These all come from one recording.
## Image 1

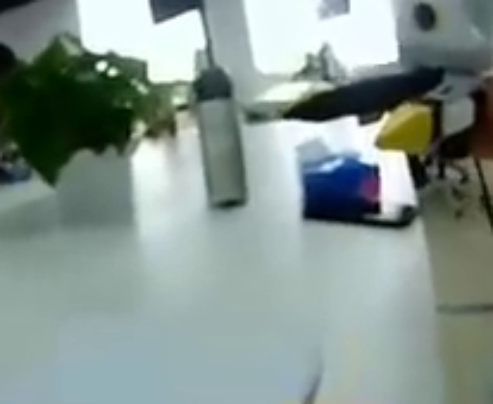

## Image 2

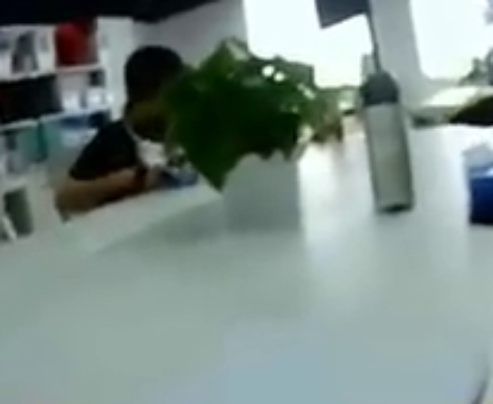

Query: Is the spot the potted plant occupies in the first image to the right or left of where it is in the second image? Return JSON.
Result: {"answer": "left"}
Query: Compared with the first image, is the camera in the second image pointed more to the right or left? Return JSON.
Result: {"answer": "left"}
